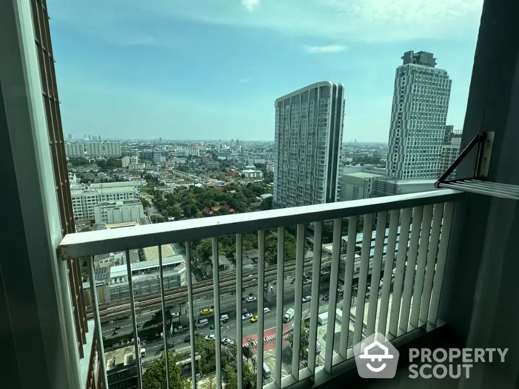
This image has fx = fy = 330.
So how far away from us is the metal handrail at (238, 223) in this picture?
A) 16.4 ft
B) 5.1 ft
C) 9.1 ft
B
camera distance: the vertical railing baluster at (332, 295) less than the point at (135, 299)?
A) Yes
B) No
B
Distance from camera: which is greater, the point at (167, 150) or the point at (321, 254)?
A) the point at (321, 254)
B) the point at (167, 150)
A
